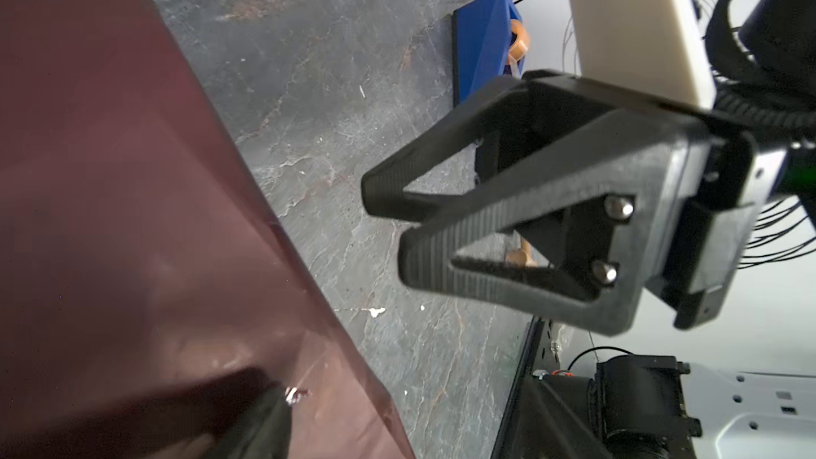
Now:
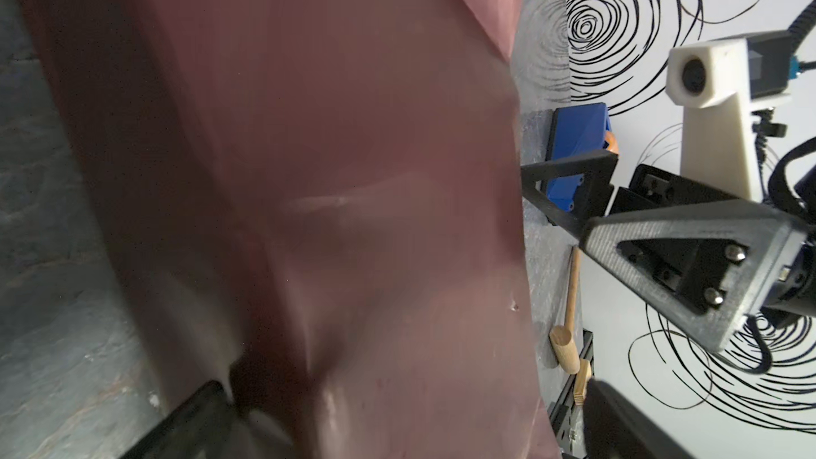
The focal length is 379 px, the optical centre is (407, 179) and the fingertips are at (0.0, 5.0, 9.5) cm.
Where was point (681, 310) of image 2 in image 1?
[566, 300]
